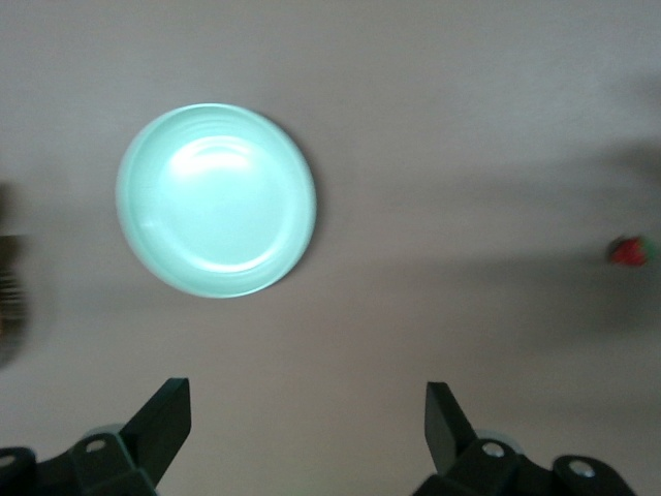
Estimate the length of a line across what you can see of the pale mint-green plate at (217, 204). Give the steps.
Actual span ≈ 19.9 cm
Edges: (216, 104), (216, 297)
Span in pixels = 297 − 104 = 193 px
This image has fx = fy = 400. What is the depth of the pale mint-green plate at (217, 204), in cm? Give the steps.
Distance = focal length × actual span / span in pixels = 400 × 19.9 / 193 = 41.2 cm
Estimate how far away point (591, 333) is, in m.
0.46
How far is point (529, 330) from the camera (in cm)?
46.5
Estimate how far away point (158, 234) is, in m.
0.43
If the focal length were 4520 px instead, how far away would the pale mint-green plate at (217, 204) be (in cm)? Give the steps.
Distance = focal length × actual span / span in pixels = 4520 × 19.9 / 193 = 466.1 cm
